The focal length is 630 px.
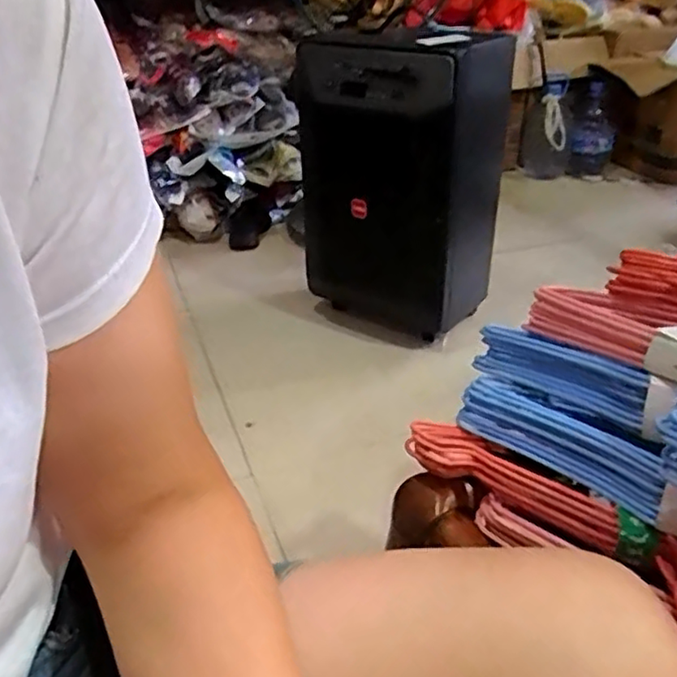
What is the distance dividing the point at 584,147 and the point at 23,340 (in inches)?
91.54

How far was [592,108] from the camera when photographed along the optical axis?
2171 mm

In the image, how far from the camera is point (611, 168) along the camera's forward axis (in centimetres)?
231.6

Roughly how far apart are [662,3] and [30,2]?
2.73 m

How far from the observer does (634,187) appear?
7.108ft

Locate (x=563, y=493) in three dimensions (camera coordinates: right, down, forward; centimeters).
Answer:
(16.9, 11.7, 47.7)

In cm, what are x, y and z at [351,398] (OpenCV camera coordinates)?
(2.8, 12.5, 131.4)

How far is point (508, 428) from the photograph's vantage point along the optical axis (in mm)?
541

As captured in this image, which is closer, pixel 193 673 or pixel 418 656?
pixel 193 673

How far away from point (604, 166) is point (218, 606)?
2.40 metres

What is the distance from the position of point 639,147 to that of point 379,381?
1539 millimetres

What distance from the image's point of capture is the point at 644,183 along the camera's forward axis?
2.19m

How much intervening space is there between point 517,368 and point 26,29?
1.571ft

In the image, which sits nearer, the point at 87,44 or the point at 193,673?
the point at 87,44

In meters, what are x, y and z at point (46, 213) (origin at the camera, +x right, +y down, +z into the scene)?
(-0.096, -0.041, 0.209)

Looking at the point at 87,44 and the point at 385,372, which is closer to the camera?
the point at 87,44

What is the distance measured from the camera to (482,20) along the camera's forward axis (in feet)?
6.41

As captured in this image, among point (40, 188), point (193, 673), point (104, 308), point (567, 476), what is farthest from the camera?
point (567, 476)

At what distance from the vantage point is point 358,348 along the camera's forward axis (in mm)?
1397

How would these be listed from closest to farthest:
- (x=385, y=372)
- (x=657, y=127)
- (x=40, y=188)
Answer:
(x=40, y=188), (x=385, y=372), (x=657, y=127)

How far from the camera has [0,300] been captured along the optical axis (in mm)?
201

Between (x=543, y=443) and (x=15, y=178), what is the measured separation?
434mm

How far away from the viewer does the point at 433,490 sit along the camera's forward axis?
0.55m
